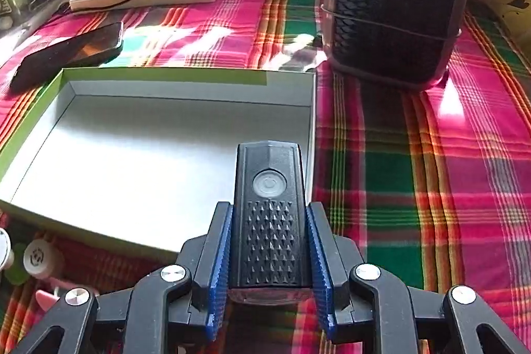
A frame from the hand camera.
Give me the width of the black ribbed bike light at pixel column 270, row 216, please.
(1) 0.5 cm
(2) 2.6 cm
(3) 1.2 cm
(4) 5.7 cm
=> (2)
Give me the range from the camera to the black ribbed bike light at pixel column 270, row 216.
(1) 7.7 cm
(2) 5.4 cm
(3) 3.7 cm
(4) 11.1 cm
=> (4)
